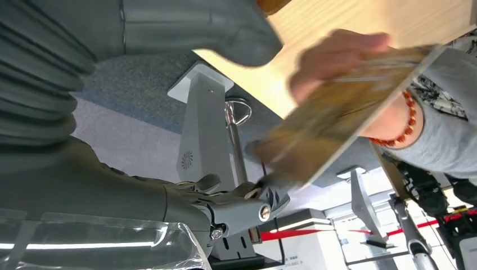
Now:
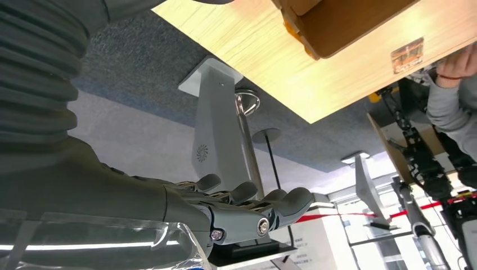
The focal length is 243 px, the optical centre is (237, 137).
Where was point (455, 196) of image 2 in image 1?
[452, 212]
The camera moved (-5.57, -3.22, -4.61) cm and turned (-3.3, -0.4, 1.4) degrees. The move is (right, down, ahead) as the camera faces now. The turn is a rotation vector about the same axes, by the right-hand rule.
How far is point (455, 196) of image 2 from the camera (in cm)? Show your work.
Same point in image 1: (452, 212)
Lens distortion: small
With the camera's turn undone = (452, 212) rotated by (3.3, 0.4, -1.4) degrees = (453, 192)
Parallax in y = 192 − 196 = -4 px, too small to triangulate
Estimated depth ≈ 148.4 cm
